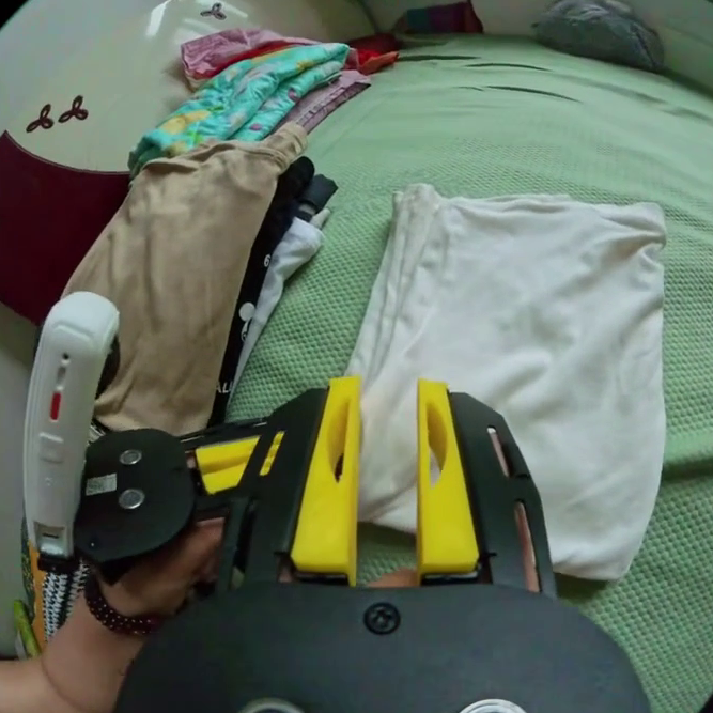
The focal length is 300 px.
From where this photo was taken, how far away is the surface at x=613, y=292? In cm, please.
Close to 17.2 cm.
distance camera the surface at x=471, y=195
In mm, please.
Somewhere near 290 mm.
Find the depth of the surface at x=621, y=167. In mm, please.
Roughly 237 mm.
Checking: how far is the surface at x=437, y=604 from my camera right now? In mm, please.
Maybe 40 mm.
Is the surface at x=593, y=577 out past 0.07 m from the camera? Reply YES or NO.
YES.
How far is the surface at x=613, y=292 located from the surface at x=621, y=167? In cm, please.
About 24.3 cm apart.
